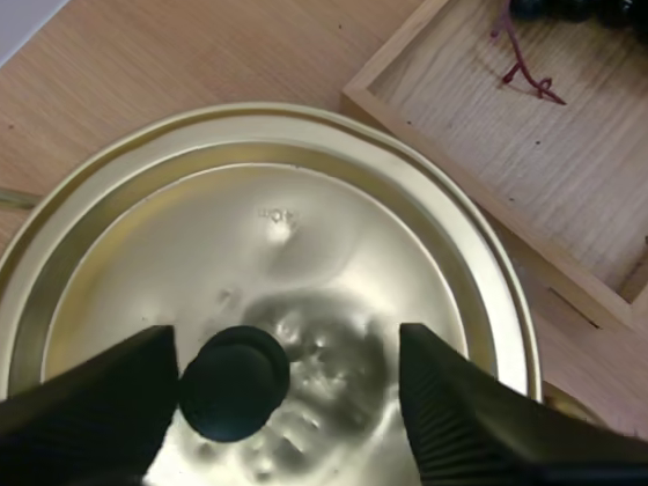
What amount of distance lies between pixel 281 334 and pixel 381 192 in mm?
54

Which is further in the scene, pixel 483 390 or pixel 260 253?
pixel 260 253

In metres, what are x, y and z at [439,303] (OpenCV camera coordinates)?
(0.036, 0.019, 0.139)

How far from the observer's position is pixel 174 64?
22.6 cm

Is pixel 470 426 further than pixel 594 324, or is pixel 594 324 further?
pixel 594 324

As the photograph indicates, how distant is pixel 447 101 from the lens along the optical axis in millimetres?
210

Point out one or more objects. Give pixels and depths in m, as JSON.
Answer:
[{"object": "black knob", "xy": [234, 381], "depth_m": 0.109}]

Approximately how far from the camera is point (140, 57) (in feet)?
0.745

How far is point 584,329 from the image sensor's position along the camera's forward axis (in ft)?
0.673

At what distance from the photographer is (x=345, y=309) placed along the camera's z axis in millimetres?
138

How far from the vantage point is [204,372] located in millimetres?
109

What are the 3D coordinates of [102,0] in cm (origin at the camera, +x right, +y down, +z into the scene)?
(-11.5, -12.6, 23.1)

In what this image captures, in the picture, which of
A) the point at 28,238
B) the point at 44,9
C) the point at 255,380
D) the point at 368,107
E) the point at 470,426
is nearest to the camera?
the point at 470,426

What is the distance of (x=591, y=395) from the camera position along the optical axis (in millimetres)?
202

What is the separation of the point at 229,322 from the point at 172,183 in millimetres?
49

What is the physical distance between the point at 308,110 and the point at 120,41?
0.474 feet

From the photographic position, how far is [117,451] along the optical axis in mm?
95

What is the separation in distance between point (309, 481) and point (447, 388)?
6.8 cm
